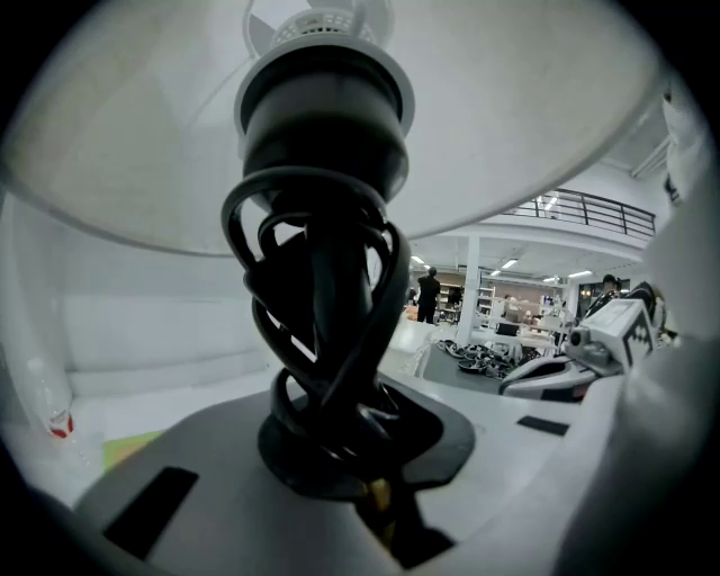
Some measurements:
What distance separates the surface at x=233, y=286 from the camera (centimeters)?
51.8cm
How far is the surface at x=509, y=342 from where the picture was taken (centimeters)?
302.0cm
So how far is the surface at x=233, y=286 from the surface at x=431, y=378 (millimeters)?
2597mm
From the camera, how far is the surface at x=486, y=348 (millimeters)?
2988mm
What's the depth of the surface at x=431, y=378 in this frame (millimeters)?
2189mm
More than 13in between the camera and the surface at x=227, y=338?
yes
